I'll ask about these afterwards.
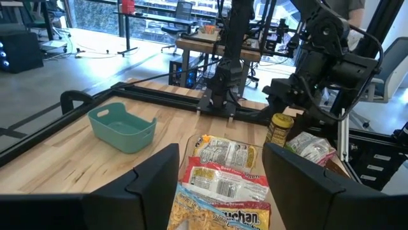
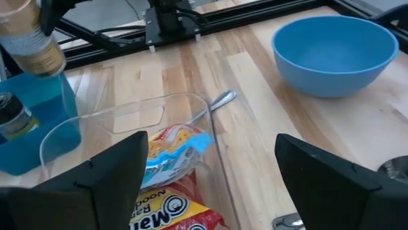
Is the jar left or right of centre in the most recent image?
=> left
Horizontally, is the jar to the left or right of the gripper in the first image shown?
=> right
